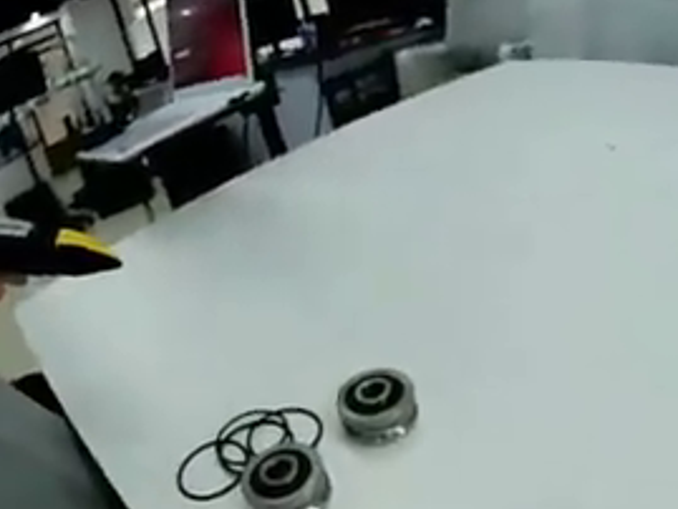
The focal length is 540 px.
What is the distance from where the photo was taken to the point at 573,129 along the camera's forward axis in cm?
64.2

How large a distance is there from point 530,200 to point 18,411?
46.8 cm

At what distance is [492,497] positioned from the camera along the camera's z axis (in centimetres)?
21.4

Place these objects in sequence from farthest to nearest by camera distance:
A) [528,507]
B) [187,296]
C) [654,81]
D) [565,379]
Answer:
[654,81], [187,296], [565,379], [528,507]

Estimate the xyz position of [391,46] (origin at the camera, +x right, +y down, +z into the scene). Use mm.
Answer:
(243, -975, 2352)

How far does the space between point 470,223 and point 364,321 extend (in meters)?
0.156

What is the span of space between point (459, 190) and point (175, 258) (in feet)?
1.026

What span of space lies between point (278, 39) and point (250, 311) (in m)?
2.692

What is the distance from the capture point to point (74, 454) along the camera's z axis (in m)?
0.323

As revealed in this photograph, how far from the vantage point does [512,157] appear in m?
0.588

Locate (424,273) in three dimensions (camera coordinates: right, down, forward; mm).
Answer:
(65, 14, 403)

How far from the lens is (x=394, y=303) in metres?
0.378

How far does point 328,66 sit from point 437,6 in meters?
0.708

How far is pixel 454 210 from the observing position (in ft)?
1.620

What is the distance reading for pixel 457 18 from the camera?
2.229 m

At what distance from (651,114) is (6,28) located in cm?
612.8

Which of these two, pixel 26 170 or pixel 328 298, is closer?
pixel 328 298

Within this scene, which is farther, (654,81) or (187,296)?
(654,81)

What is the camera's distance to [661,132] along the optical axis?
575 mm

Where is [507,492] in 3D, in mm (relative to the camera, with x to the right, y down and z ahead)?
(77, 106, 215)

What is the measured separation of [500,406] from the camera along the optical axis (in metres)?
0.263

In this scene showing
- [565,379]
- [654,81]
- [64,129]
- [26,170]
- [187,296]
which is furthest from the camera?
[64,129]

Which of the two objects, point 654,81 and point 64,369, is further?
point 654,81
